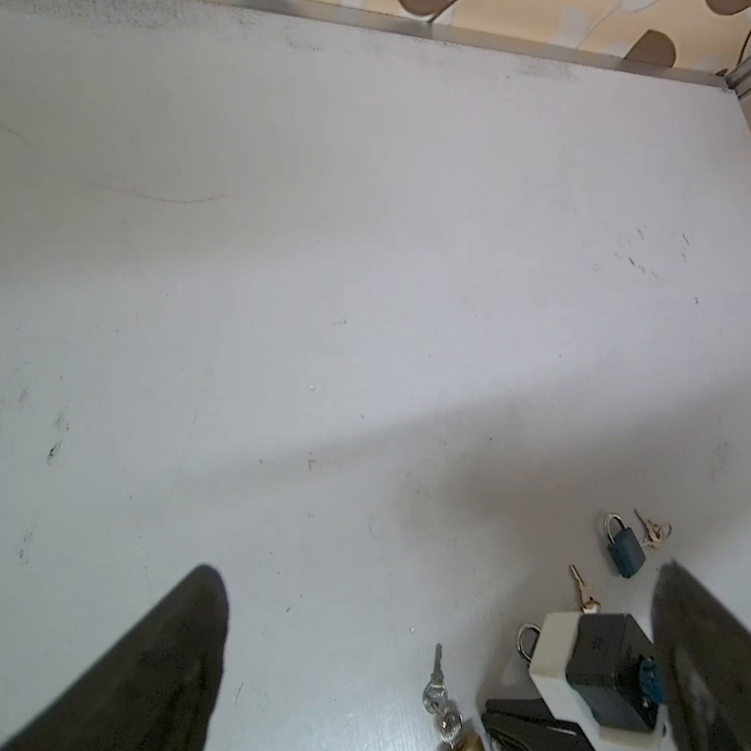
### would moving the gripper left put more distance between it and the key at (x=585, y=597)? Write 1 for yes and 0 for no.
1

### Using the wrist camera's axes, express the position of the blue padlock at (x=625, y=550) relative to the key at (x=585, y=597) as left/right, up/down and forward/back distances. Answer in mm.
right by 35 millimeters / up by 24 millimeters / forward by 17 millimeters

